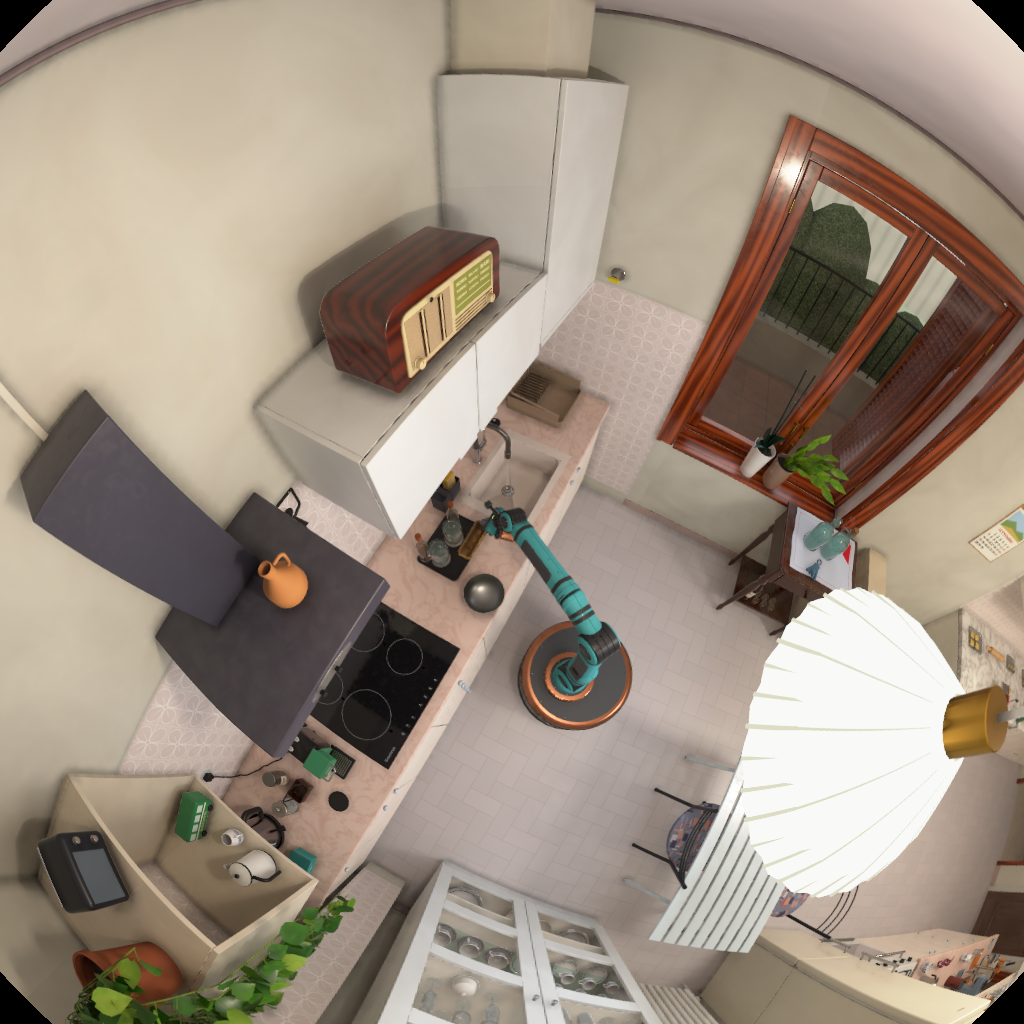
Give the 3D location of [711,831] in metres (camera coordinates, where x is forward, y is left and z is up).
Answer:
(1.370, -0.930, -1.489)

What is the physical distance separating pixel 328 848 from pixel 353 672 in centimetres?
79.2

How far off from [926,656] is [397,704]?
1639mm

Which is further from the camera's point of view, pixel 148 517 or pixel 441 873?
pixel 441 873

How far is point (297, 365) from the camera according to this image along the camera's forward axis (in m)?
0.906

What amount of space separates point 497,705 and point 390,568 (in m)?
1.163

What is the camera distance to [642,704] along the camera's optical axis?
233.3 centimetres

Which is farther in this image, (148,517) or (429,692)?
(429,692)

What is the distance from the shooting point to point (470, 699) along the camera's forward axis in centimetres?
233.1

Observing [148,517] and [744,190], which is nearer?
[148,517]

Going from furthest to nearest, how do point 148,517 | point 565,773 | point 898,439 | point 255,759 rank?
point 565,773 > point 898,439 > point 255,759 > point 148,517

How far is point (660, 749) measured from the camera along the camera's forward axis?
219.0cm

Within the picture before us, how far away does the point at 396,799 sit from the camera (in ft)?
5.588

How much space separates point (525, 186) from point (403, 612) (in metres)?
1.614

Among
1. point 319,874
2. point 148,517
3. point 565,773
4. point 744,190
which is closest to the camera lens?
point 148,517

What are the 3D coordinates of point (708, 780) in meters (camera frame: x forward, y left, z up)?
(2.074, -1.266, -1.730)

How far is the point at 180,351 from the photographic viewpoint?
588 millimetres

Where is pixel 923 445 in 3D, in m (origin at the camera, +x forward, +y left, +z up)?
(1.328, -2.063, 0.333)

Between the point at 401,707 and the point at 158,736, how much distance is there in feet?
3.076

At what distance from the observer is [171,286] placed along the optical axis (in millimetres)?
497

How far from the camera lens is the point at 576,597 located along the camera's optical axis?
4.349 ft

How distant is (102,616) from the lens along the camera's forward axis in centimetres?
58.3

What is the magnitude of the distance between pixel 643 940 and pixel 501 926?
124.4 centimetres
